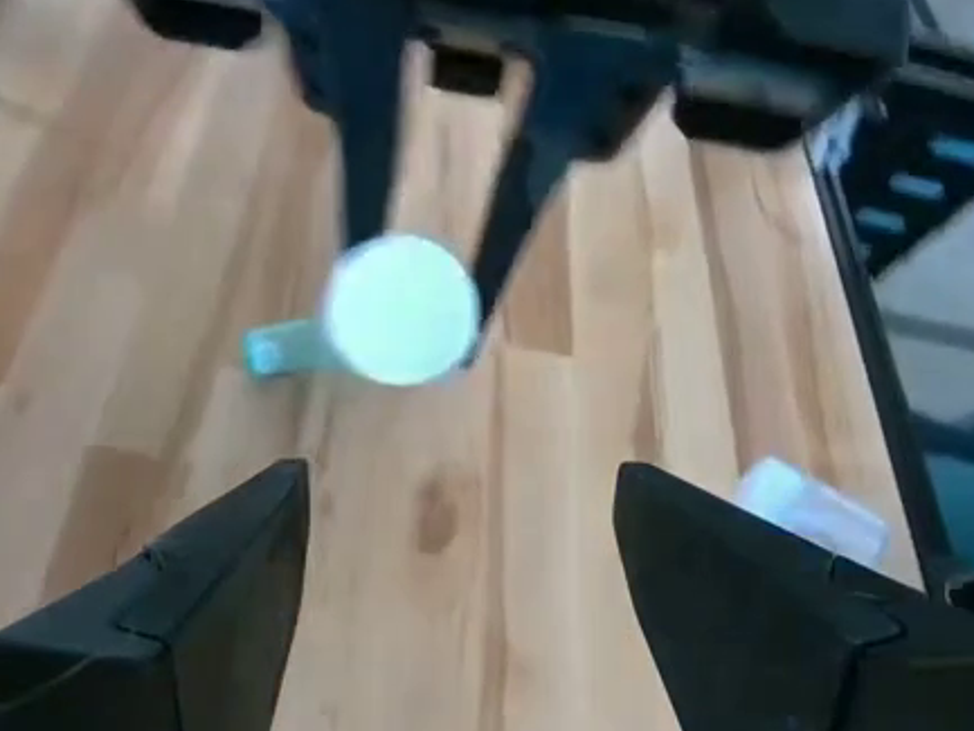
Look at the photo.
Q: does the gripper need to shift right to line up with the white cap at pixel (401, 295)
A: Nope.
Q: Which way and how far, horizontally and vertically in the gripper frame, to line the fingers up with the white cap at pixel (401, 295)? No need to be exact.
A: Aligning the claw with the white cap at pixel (401, 295) in gripper coordinates takes 1 cm to the left and 2 cm up.
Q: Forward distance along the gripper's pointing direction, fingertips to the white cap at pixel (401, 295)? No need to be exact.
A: Measured along the approach axis, the fingertips are short of the white cap at pixel (401, 295) by 3 cm.
